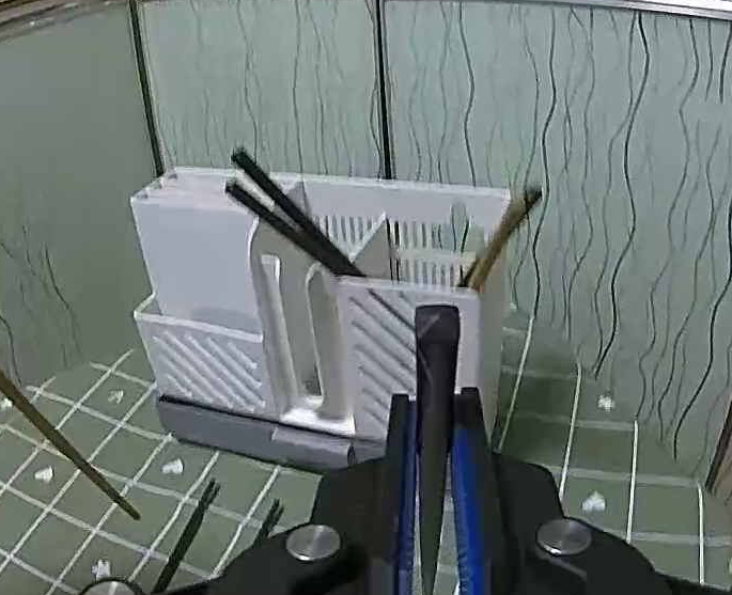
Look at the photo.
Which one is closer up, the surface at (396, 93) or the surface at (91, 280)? the surface at (396, 93)
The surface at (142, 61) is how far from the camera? 94.3 centimetres
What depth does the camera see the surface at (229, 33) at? 81.4 centimetres
